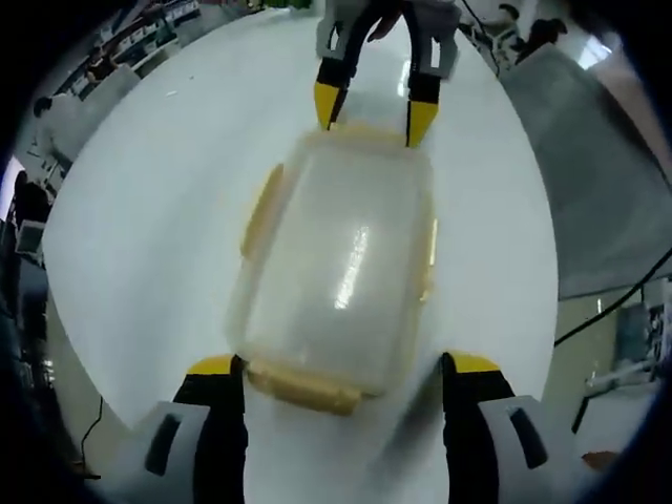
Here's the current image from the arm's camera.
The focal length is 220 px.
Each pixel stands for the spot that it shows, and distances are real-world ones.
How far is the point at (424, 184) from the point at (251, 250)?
Roughly 13.5 cm in a straight line.

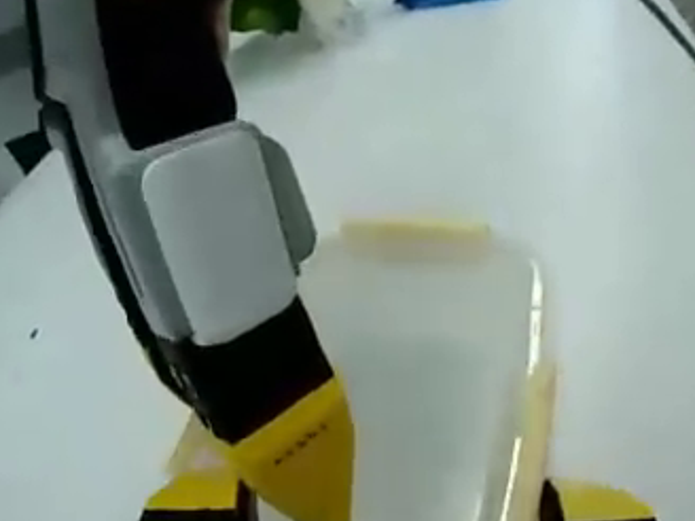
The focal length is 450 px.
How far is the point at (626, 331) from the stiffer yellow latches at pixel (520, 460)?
Roughly 8.4 cm in a straight line.

